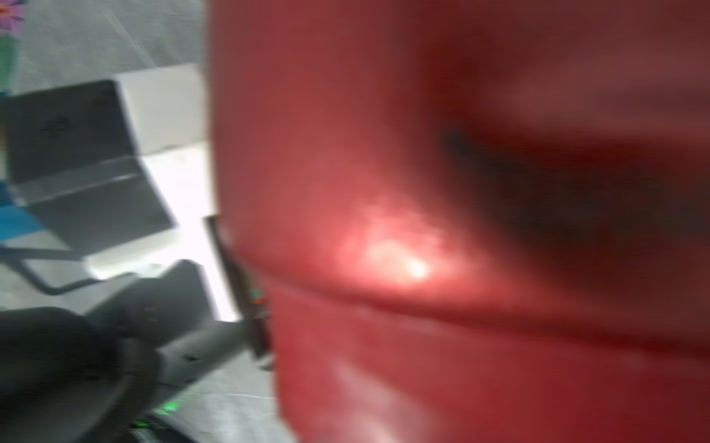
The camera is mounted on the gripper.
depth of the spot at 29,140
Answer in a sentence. Its depth is about 102 mm.
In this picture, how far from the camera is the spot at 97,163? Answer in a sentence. It's roughly 100 mm from the lens.
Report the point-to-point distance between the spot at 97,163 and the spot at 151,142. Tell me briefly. ~12 mm
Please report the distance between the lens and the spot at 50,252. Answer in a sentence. I'd say 119 mm.
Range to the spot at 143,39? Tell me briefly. 367 mm from the camera.
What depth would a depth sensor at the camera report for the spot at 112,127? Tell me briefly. Estimated at 104 mm.
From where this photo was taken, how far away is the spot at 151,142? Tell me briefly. 103 mm or so.
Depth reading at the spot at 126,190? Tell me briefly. Close to 106 mm.
